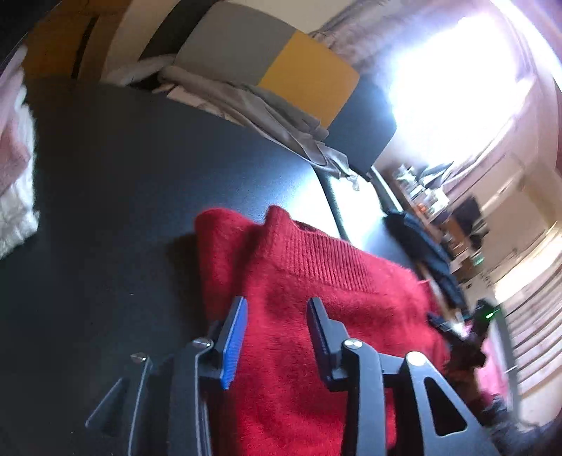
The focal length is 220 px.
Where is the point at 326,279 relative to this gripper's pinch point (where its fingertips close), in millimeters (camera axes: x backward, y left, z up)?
(-54, -44, 3)

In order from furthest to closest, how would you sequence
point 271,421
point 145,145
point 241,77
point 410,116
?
1. point 410,116
2. point 241,77
3. point 145,145
4. point 271,421

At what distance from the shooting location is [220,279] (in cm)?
14.1

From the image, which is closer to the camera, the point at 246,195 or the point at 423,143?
the point at 246,195

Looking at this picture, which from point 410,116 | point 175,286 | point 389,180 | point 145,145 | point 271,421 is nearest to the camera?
point 271,421

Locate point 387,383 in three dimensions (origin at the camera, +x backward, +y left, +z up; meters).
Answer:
(-0.063, -0.044, -0.055)

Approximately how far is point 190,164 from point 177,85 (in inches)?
23.85

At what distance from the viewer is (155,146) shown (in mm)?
204

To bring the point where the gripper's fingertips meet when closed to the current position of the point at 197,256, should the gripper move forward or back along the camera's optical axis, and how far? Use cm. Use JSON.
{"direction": "forward", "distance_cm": 3.3}

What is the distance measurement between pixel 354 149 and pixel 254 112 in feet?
1.975

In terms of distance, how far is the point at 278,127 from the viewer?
0.677 meters

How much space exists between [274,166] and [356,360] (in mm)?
318

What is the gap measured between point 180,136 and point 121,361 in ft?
0.861

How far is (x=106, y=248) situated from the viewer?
0.118m

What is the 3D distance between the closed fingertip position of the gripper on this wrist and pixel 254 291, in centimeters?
2.0

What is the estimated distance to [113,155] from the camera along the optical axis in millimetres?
160

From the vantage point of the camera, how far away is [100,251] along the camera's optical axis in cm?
11.4

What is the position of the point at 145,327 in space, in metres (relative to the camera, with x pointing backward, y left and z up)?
(-0.109, 0.081, -0.053)

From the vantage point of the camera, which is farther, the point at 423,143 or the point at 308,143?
the point at 423,143

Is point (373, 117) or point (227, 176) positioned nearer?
point (227, 176)

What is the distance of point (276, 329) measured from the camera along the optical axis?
138 millimetres

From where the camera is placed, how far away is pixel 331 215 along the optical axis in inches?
13.78

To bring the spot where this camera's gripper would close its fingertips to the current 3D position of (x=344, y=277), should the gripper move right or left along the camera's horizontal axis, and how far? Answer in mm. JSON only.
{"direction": "right", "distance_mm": 65}

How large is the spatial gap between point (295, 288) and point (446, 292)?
23.65 inches

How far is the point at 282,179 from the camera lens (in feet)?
1.058

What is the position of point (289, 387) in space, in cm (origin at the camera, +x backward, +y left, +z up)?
(-11.6, -0.8, -9.3)

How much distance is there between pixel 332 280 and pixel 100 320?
0.185 meters
